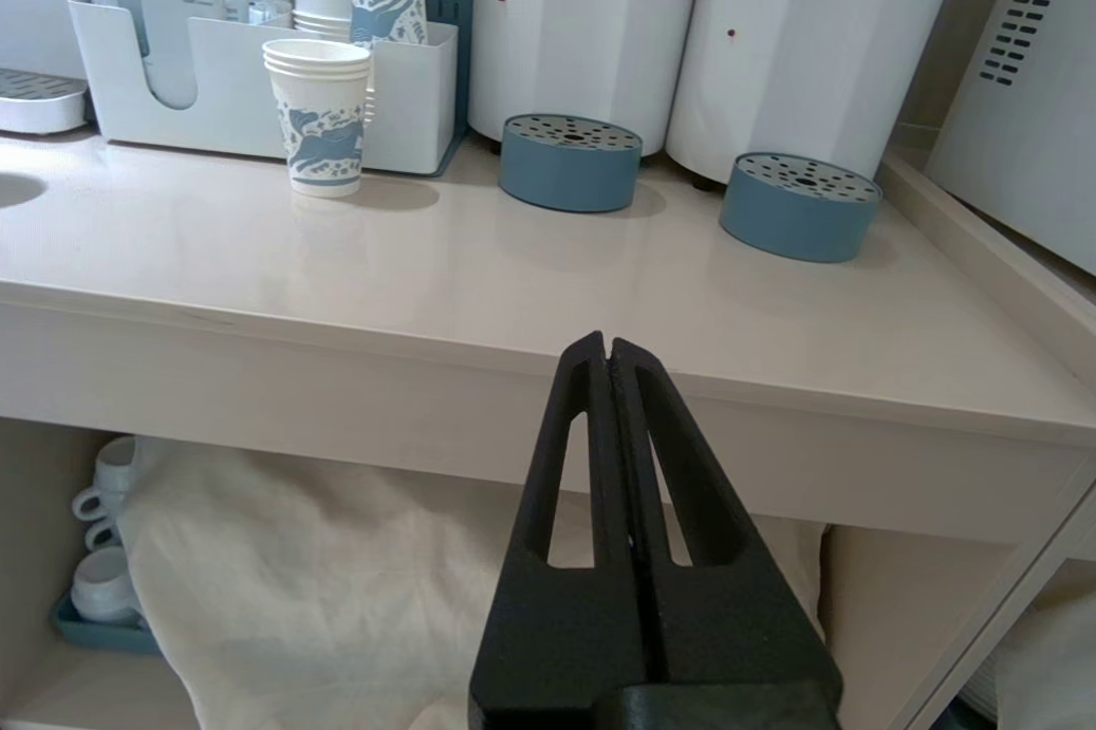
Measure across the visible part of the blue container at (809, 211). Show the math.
Actual span ≈ 11.2 cm
Edge pixels: (727, 188), (867, 227)
Apparent span = √((867 - 727)² + (227 - 188)²) = 145 px
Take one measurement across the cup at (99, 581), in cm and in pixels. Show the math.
Actual span ≈ 7.7 cm
Edge pixels: (91, 552), (111, 623)
Apparent span = √((111 - 91)² + (623 - 552)²) = 74 px
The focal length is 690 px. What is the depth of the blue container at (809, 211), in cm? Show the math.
Distance from the camera = focal length · actual span / apparent span = 690 · 11.2 / 145 = 53.3 cm
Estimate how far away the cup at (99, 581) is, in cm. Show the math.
Distance from the camera = focal length · actual span / apparent span = 690 · 7.7 / 74 = 71.8 cm
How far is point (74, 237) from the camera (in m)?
0.430
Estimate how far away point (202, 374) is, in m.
0.404
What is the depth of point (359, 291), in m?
0.414
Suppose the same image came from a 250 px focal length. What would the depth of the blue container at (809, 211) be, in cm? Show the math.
Distance from the camera = focal length · actual span / apparent span = 250 · 11.2 / 145 = 19.3 cm
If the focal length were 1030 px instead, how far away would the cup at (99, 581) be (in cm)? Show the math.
Distance from the camera = focal length · actual span / apparent span = 1030 · 7.7 / 74 = 107.2 cm
